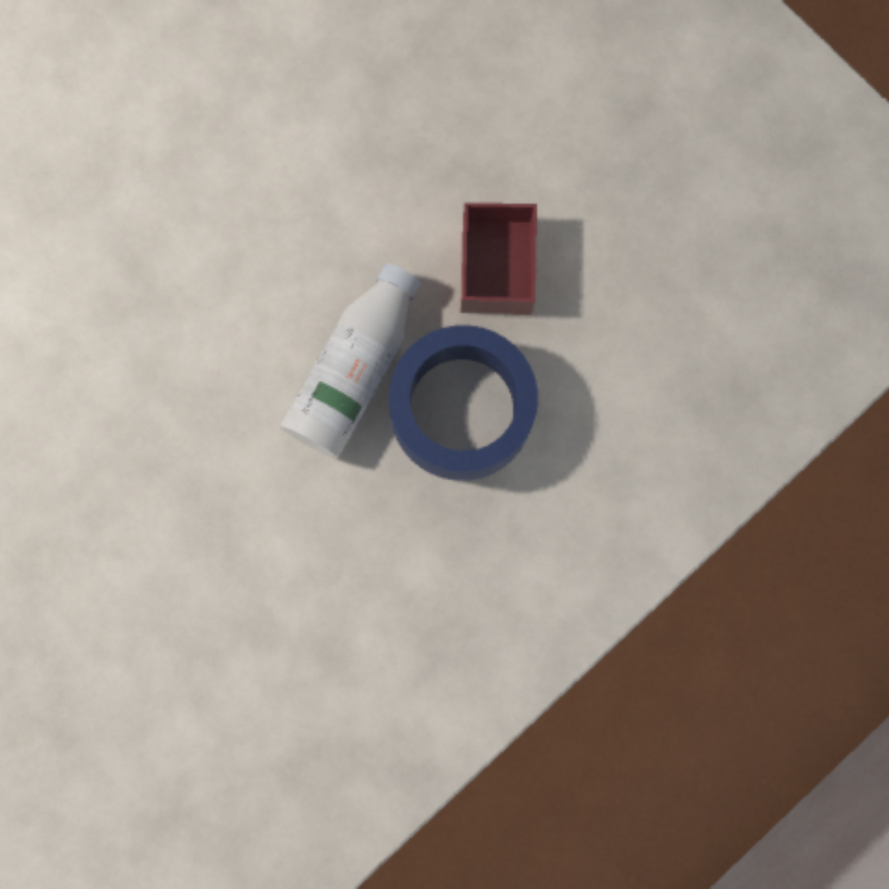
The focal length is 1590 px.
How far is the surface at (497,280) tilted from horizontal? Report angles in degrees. 0 deg.
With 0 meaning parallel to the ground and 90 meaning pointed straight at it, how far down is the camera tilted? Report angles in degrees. 81 deg.
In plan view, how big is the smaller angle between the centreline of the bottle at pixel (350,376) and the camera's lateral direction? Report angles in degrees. 62 deg.
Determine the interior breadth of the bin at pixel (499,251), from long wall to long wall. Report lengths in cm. 4.8 centimeters.
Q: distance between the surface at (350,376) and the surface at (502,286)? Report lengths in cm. 14.2 centimeters.
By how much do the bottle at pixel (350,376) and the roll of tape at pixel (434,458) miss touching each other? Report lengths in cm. 0.7 centimeters.
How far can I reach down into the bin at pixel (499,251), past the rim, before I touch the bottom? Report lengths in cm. 3.6 centimeters.
